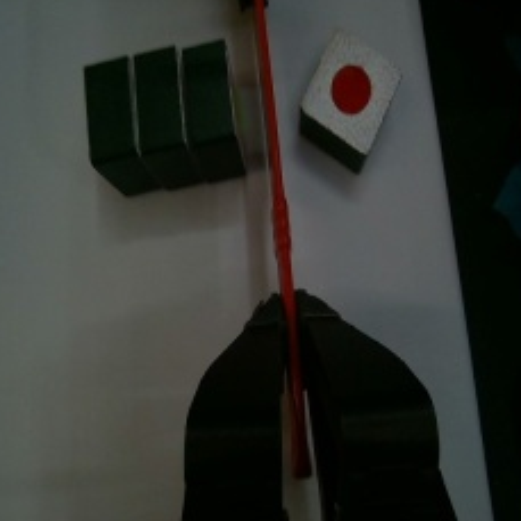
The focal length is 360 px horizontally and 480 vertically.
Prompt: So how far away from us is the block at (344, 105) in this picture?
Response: About 17 cm.

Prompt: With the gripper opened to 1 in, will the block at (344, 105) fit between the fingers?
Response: no

